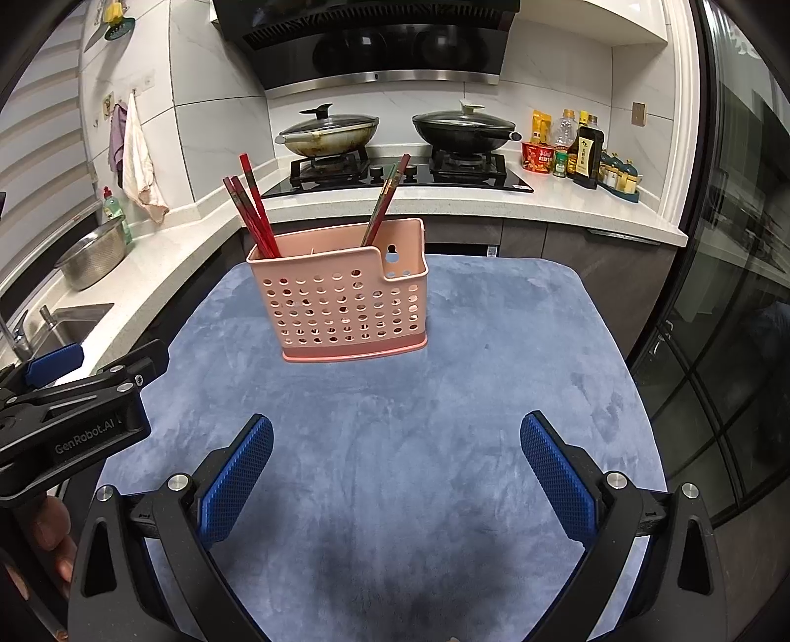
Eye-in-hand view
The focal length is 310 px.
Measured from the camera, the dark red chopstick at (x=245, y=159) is 25 cm away.
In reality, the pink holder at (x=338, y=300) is 18 cm wide.
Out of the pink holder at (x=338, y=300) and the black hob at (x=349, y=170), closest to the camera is the pink holder.
